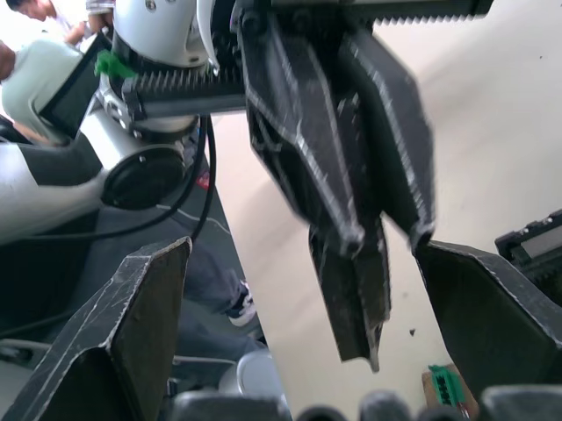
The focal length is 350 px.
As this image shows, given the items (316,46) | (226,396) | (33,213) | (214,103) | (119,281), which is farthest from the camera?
(33,213)

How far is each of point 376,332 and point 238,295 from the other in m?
0.96

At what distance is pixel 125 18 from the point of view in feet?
0.57

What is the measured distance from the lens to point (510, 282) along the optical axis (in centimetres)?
6.7

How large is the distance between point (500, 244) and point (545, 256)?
21 millimetres

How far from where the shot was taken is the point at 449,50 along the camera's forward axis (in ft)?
1.02

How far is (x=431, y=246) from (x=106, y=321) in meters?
0.08

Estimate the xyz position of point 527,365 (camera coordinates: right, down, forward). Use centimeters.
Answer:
(4.3, 2.8, 6.0)

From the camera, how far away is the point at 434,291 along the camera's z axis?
0.297 ft

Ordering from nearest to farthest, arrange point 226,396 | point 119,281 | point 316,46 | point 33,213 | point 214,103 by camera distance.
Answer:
point 226,396, point 119,281, point 316,46, point 214,103, point 33,213

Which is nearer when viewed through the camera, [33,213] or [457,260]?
[457,260]

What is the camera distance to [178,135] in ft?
0.82

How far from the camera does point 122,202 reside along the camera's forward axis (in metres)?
0.26

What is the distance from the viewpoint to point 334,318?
97mm

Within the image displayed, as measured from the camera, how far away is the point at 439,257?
86mm

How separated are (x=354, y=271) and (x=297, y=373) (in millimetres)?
200

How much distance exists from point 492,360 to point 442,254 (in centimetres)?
2.5

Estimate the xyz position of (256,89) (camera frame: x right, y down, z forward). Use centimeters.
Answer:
(-0.6, -2.8, 8.3)

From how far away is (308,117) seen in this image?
7.3cm

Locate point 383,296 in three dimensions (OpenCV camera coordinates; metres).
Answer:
(0.026, 0.023, 0.090)

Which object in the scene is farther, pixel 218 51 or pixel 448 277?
pixel 218 51

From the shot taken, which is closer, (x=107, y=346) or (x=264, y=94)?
(x=107, y=346)
